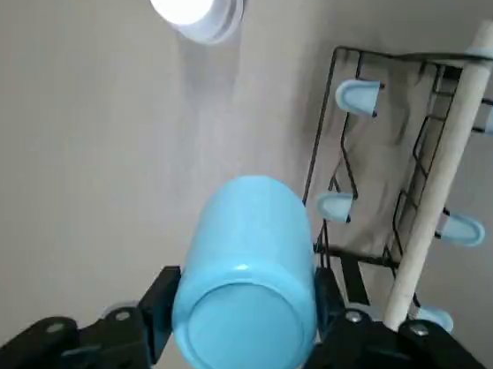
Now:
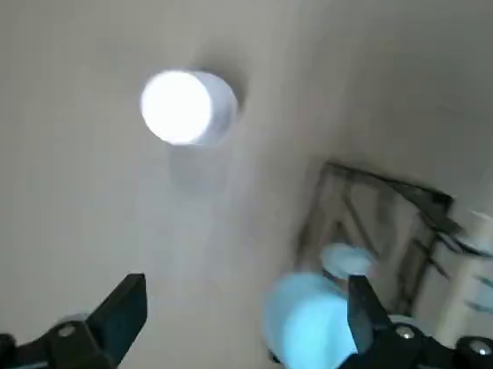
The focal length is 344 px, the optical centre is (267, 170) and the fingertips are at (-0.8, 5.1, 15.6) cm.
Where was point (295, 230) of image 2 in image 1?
[307, 118]
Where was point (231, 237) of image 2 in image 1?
[245, 131]
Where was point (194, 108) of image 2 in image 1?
out of view
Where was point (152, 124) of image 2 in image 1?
[159, 4]
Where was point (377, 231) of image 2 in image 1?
[390, 114]
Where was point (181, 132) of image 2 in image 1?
[188, 13]
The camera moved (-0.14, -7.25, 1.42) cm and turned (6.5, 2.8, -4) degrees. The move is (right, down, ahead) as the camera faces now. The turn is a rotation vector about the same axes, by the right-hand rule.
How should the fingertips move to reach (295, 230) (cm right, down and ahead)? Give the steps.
In image 1: (307, 118)
Lens distortion: small
Without the rotation = (307, 118) rotated by (-6.5, -2.8, 4) degrees = (292, 160)
Shift in y = 160 − 230 = -70 px
Pixels from centre = 160 − 170 = -10 px
Depth = (focal length × move down − pixels from centre × move ahead) / shift = (344 × (-7.25) − (-10) × 1.42) / (-70) = (-2494 − (-14.2)) / (-70) = -2479.8 / (-70) = 35.4 cm
Right of the camera = (x − centre x) × depth / focal length = (295 − 267) × 35.4 / 344 = 2.9 cm
Down from the camera = (y − centre y) × depth / focal length = (230 − 170) × 35.4 / 344 = 6.2 cm
Offset = (right, down, depth) − fingertips = (2.9, 6.2, 35.4) − (-0.8, 5.1, 15.6) = (3.7, 1.1, 19.8) cm
Between the fingers? no
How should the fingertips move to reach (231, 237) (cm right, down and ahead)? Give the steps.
In image 1: (245, 131)
Lens distortion: small
Without the rotation = (245, 131) rotated by (-6.5, -2.8, 4) degrees = (230, 168)
Shift in y = 168 − 237 = -69 px
Pixels from centre = 168 − 170 = -2 px
Depth = (focal length × move down − pixels from centre × move ahead) / shift = (344 × (-7.25) − (-2) × 1.42) / (-69) = (-2494 − (-2.84)) / (-69) = -2491.16 / (-69) = 36.1 cm
Right of the camera = (x − centre x) × depth / focal length = (231 − 267) × 36.1 / 344 = -3.8 cm
Down from the camera = (y − centre y) × depth / focal length = (237 − 170) × 36.1 / 344 = 7.0 cm
Offset = (right, down, depth) − fingertips = (-3.8, 7.0, 36.1) − (-0.8, 5.1, 15.6) = (-3.0, 1.9, 20.5) cm
Between the fingers? no
